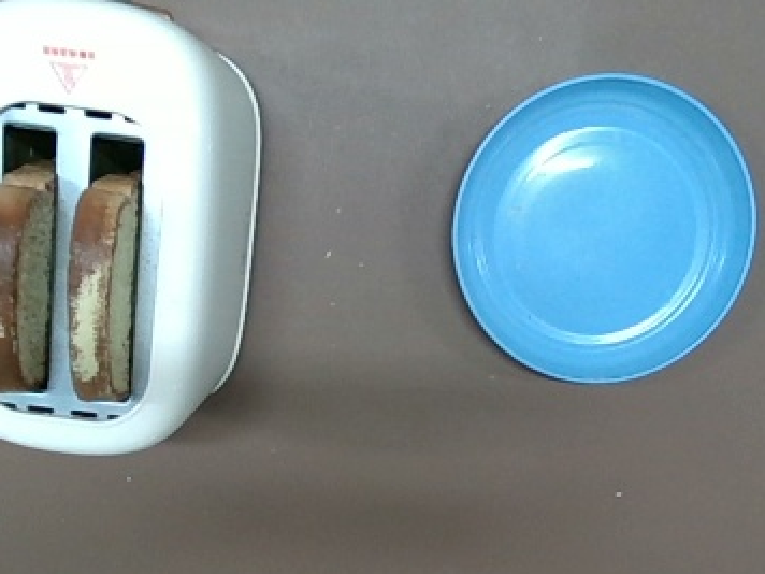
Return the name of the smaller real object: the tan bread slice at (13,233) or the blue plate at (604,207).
tan bread slice
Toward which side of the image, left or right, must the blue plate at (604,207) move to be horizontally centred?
left
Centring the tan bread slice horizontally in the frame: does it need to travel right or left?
right
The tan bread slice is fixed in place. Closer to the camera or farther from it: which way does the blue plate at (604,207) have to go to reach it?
closer
